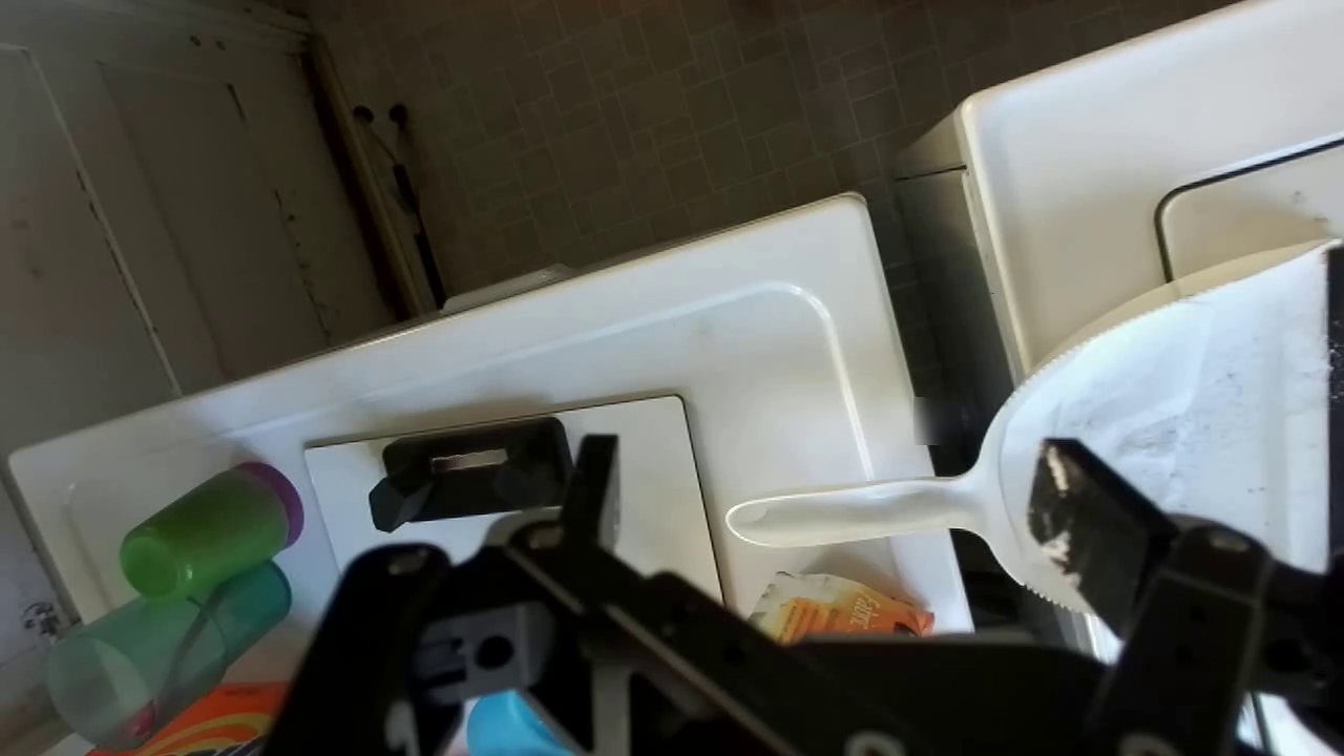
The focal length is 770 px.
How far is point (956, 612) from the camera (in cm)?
50.1
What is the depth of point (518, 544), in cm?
11.4
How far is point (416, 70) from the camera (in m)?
1.467
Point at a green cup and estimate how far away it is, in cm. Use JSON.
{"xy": [211, 531], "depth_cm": 54.7}
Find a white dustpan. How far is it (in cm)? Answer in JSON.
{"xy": [1185, 421], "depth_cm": 43.9}
